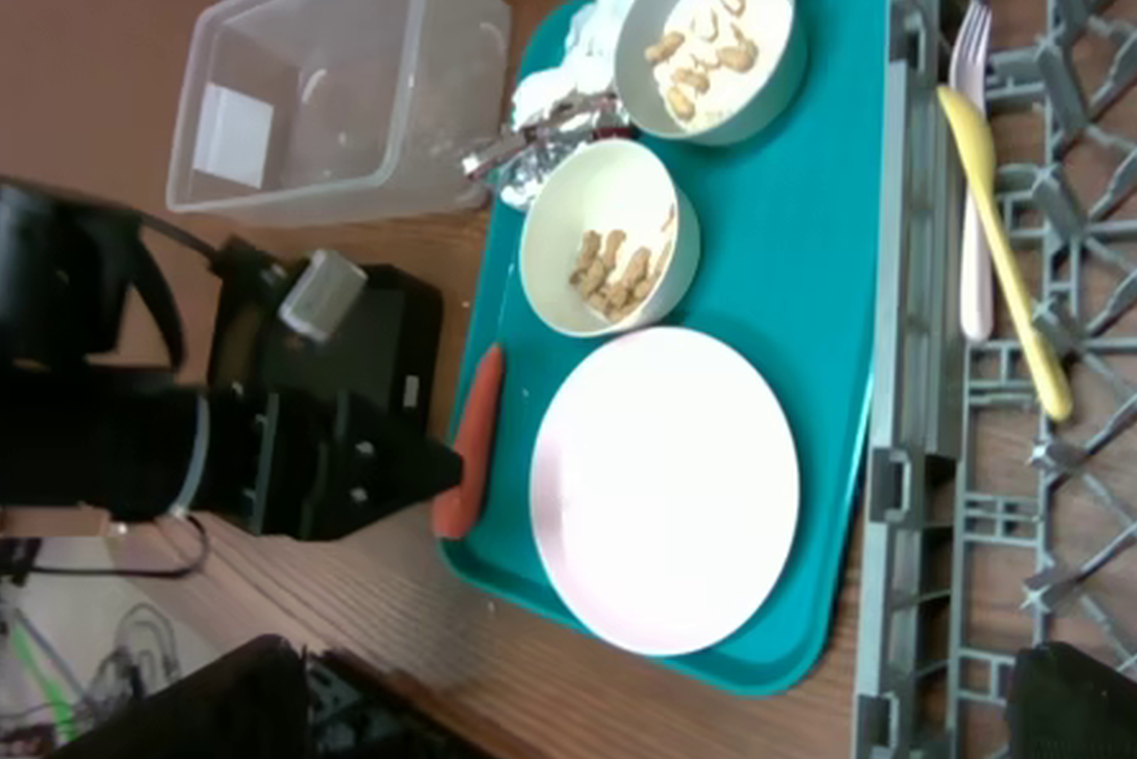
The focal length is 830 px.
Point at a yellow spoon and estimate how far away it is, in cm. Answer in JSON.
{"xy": [974, 139], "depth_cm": 36.2}
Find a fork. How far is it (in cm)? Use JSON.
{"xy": [967, 65], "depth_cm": 39.0}
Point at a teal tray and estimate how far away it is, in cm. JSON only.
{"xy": [780, 190], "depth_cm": 48.2}
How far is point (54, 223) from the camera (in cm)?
29.6
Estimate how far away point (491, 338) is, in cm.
59.7
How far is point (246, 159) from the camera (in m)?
0.77
